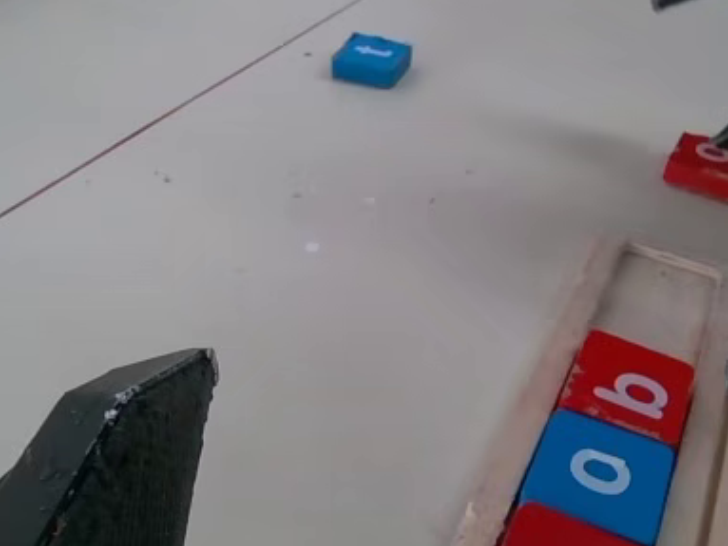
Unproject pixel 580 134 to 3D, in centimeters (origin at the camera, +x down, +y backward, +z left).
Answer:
(-5.7, -31.4, -9.0)

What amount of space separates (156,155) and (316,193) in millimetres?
62

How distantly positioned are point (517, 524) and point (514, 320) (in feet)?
0.244

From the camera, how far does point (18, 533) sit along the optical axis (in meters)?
0.060

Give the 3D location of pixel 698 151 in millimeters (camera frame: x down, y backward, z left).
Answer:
(-47, -289, -130)

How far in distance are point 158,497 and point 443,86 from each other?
28.9cm

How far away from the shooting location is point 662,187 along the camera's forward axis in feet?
0.930

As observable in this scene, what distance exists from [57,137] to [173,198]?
61mm

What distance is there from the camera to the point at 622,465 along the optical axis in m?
0.170

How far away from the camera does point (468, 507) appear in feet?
0.543

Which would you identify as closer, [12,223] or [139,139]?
[12,223]

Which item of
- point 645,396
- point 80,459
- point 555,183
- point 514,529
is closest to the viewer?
point 80,459

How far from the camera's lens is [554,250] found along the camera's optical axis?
0.247 metres

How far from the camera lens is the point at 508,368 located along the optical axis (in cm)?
20.2

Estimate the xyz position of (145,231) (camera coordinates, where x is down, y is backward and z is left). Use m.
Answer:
(-0.013, -0.243, 0.069)

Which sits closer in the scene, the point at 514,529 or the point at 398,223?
the point at 514,529

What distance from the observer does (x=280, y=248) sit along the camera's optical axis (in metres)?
0.239

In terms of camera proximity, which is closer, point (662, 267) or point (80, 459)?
point (80, 459)

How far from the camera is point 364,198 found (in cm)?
26.5

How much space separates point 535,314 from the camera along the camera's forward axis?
0.720 ft

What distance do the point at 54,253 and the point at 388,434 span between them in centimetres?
12.0

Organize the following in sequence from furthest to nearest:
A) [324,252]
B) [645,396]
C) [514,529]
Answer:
[324,252] → [645,396] → [514,529]

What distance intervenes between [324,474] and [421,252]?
3.63 inches
